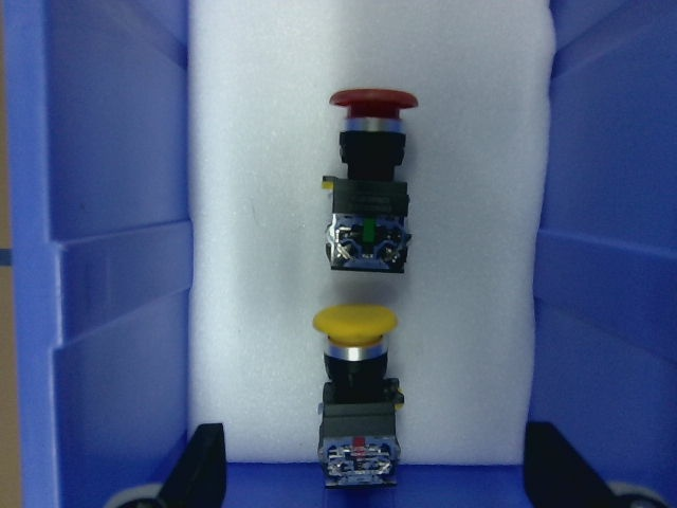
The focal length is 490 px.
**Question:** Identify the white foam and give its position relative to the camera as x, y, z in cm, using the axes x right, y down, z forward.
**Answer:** (-3.4, -9.2, 23.2)

